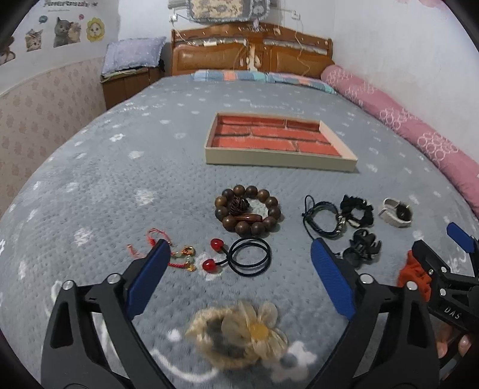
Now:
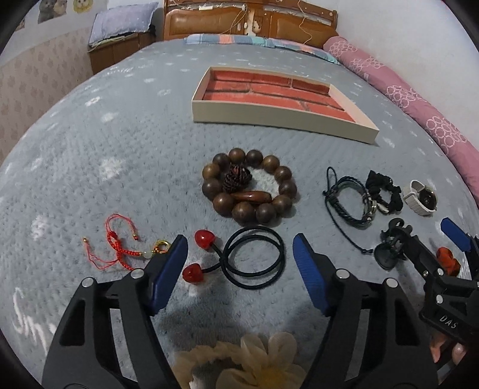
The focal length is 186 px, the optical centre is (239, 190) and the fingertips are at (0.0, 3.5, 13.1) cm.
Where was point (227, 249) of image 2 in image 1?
[231, 251]
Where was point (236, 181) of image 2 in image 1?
[238, 208]
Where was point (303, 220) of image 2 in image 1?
[285, 234]
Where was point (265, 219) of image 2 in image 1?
[257, 232]
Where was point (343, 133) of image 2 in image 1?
[326, 167]
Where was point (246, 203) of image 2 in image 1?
[244, 221]
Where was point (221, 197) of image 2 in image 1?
[228, 218]
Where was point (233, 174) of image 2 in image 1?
[236, 203]
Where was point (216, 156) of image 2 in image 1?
[224, 190]
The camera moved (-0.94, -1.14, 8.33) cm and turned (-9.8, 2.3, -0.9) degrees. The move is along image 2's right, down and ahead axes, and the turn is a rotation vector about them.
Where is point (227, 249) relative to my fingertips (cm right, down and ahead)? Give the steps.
Match in image 1: (231, 251)
Lens distortion: small
Without the rotation = (231, 251) rotated by (9.8, -2.3, 0.9) degrees = (223, 217)
Parallax in y = 217 − 249 = -32 px
Pixels from centre = 217 − 190 = 27 px
Depth = (focal length × move down − pixels from centre × move ahead) / parallax = (186 × (-1.14) − 27 × 8.33) / (-32) = (-212.04 − 224.91) / (-32) = -436.95 / (-32) = 13.7 cm
Right of the camera ≈ -0.9 cm
Down from the camera ≈ 4.5 cm
Offset = (right, down, depth) − fingertips = (-0.9, 4.5, 13.7) − (0.0, 3.5, 13.1) = (-0.9, 1.0, 0.6) cm
Between the fingers? maybe
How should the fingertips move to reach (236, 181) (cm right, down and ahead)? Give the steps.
Match in image 1: (238, 208)
Lens distortion: small
Without the rotation = (238, 208) rotated by (9.8, -2.3, 0.9) degrees = (230, 176)
Parallax in x = 230 − 236 = -6 px, too small to triangulate
Depth ≈ 17.6 cm
Right of the camera = (x − centre x) × depth / focal length = (236 − 239) × 17.6 / 186 = -0.3 cm
Down from the camera = (y − centre y) × depth / focal length = (181 − 190) × 17.6 / 186 = -0.9 cm
Offset = (right, down, depth) − fingertips = (-0.3, -0.9, 17.6) − (0.0, 3.5, 13.1) = (-0.3, -4.4, 4.5) cm
Between the fingers? no
